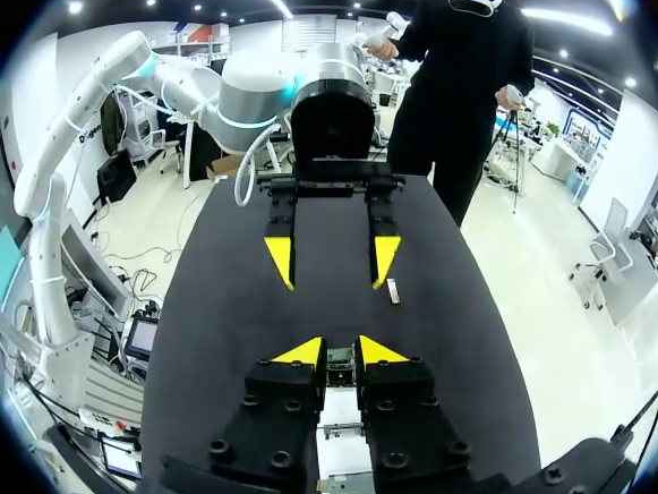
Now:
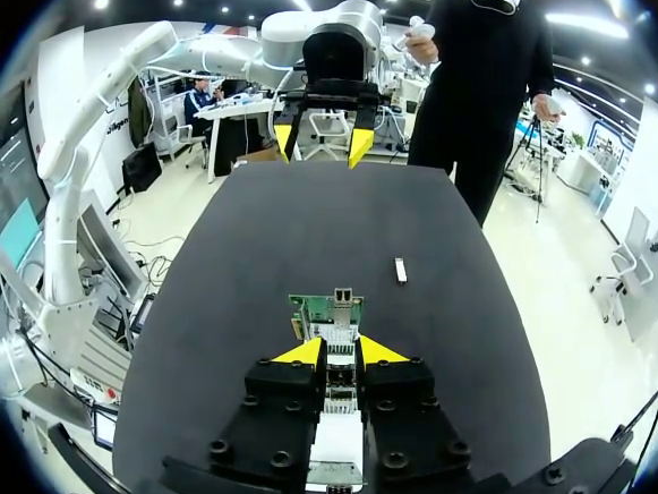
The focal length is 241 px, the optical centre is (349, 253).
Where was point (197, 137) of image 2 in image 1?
[171, 142]
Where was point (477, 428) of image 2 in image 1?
[471, 426]
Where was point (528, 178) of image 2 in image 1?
[504, 169]
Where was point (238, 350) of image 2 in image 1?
hidden
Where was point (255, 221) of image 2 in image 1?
[244, 243]
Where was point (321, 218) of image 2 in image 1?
[310, 236]
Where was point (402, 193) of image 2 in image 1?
hidden
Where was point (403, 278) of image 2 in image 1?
[395, 295]
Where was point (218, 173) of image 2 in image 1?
[193, 178]
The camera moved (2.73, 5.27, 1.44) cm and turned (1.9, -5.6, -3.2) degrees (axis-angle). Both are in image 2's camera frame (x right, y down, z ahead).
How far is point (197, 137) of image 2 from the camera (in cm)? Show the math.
Same point in image 1: (171, 142)
Lens distortion: too large to triangulate
Depth by eye ≈ 214.1 cm
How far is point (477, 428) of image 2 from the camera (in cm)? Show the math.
Same point in image 1: (471, 426)
Lens distortion: too large to triangulate
Depth by eye ≈ 21.8 cm
